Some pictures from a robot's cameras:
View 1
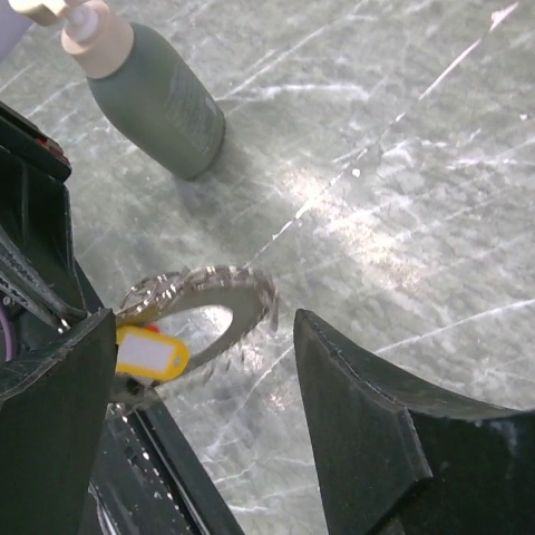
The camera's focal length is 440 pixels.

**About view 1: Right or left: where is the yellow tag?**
Left.

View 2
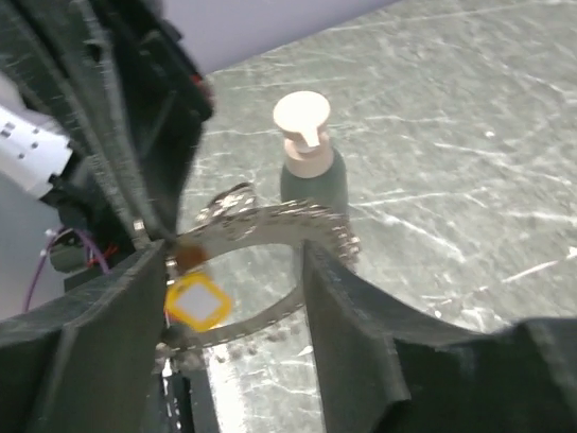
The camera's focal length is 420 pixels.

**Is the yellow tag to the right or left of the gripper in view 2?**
Left.

